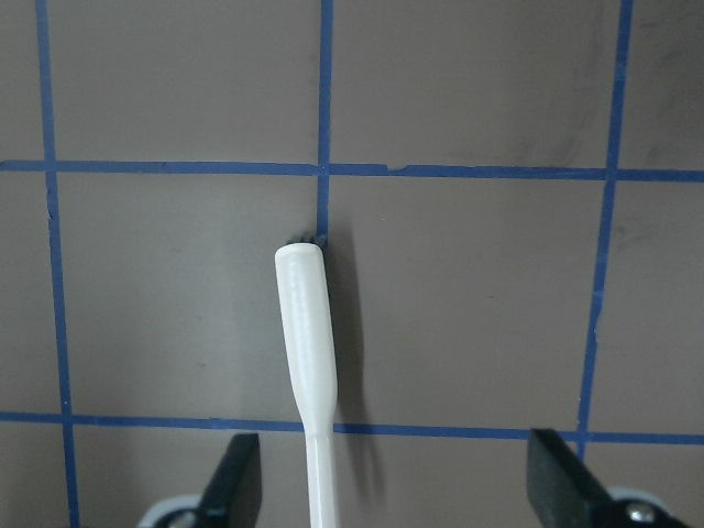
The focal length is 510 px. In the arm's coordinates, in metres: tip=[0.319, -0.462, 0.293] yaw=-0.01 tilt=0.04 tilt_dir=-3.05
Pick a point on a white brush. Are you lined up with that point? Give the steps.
White brush: pixel (304, 301)
Spot straight below the gripper: (382, 297)
Gap right in the picture ≈ -0.061 m
Gap up in the picture ≈ 0.006 m
Picture right, in the arm's axes = (cos(yaw), sin(yaw)) = (cos(-0.01), sin(-0.01)) = (1.000, -0.010)
Picture up, in the arm's axes = (-sin(yaw), cos(yaw)) = (0.010, 1.000)
Move = gap right × picture right + gap up × picture up = -0.061 × (1.000, -0.010) + 0.006 × (0.010, 1.000) = (-0.061, 0.007) m
New position = tip + move = (0.319, -0.462) + (-0.061, 0.007) = (0.258, -0.455) m
Length of the move = √((-0.061)² + 0.007²) = 0.061 m
Lined up (within 0.02 m)? 0.061 ≥ 0.02, so no
